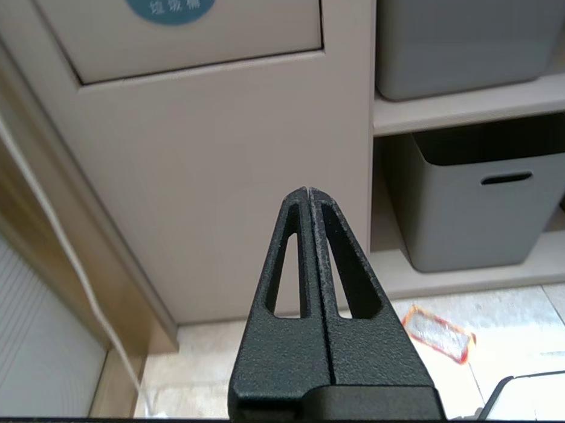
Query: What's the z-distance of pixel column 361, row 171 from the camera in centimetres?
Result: ~56.3 centimeters.
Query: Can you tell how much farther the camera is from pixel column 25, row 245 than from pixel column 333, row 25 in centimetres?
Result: ~8.7 centimeters.
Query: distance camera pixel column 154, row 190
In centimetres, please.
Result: ~56.8 centimeters.
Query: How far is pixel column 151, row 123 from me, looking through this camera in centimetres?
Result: ~49.2 centimeters.
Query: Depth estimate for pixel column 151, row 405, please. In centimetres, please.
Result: ~72.7 centimeters.
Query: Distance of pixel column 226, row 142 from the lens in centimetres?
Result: ~52.0 centimeters.
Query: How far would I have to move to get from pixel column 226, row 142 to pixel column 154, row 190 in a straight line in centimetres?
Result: ~13.7 centimeters.
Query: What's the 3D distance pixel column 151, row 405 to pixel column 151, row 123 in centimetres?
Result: ~53.9 centimeters.
